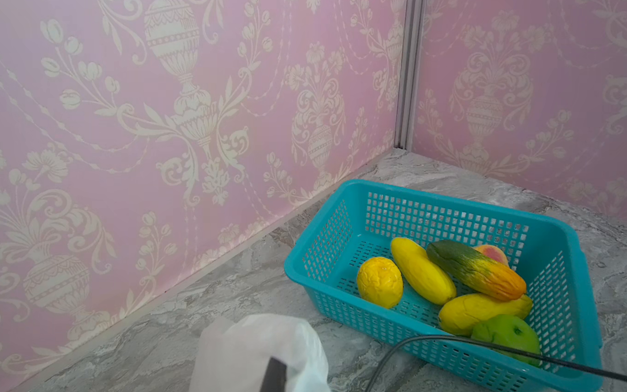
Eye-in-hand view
How far from the surface at (14, 361) is the surface at (268, 18)?
67.4 cm

Tell me the distance from the camera to the surface at (14, 361).
44.7 cm

When you look at this picture and think about how far things are from the camera, which would you say is nearer, the surface at (121, 35) or the surface at (545, 136)?
the surface at (121, 35)

